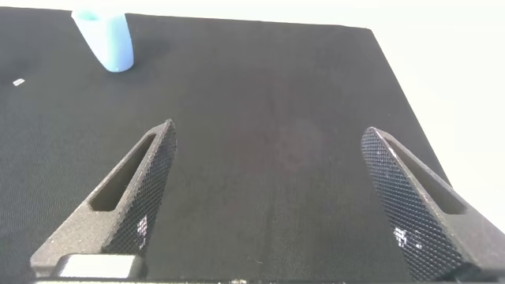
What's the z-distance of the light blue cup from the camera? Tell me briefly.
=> It's about 41.3 centimeters away.
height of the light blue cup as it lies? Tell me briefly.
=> I'd say 10.1 centimeters.
